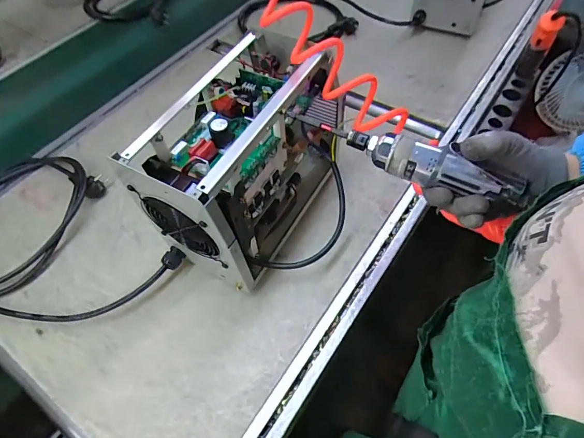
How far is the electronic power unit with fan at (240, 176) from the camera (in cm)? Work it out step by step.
Opposite edges: (149, 221), (331, 57)
Physical size across the line of sight ≈ 35.1 cm
Size in the image = √((331 - 149)² + (221 - 57)²) = 245 px
Focal length ≈ 370 px
Depth = focal length · physical size / size in the image = 370 · 35.1 / 245 = 53.0 cm
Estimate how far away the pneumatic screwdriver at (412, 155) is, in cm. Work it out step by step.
Opposite edges: (296, 117), (524, 202)
Physical size across the line of sight ≈ 25.1 cm
Size in the image = √((524 - 296)² + (202 - 117)²) = 243 px
Depth = focal length · physical size / size in the image = 370 · 25.1 / 243 = 38.2 cm
